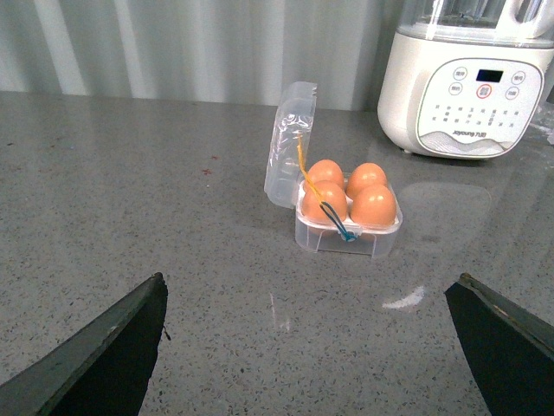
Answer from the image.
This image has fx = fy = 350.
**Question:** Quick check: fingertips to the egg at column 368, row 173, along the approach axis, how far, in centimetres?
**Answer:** Approximately 24.4cm

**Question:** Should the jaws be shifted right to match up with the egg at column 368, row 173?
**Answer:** Yep

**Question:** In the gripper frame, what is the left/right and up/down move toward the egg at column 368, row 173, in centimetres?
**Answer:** Right by 8.4cm, down by 7.0cm

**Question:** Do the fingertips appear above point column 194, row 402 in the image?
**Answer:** Yep

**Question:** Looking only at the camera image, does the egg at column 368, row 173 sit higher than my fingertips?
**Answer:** Yep

